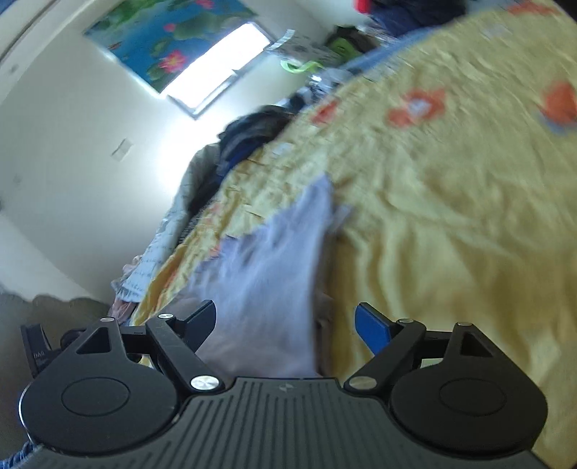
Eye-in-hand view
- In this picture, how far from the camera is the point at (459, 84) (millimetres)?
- I'd say 248 millimetres.
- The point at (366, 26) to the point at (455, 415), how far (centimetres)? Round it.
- My estimate is 179 centimetres.
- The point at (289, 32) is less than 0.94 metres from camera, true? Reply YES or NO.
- NO
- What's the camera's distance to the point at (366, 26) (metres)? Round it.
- Approximately 1.16 metres.
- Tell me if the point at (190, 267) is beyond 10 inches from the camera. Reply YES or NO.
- YES
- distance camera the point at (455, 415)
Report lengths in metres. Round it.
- The point at (455, 415) sits about 0.04 metres away.
